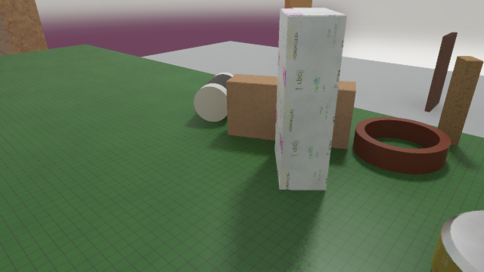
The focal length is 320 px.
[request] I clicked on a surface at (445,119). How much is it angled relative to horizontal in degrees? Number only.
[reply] 90
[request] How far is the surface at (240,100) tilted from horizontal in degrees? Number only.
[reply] 90
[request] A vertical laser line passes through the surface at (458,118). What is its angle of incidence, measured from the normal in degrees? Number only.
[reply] 90
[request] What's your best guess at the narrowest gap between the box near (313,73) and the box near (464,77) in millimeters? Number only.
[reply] 158
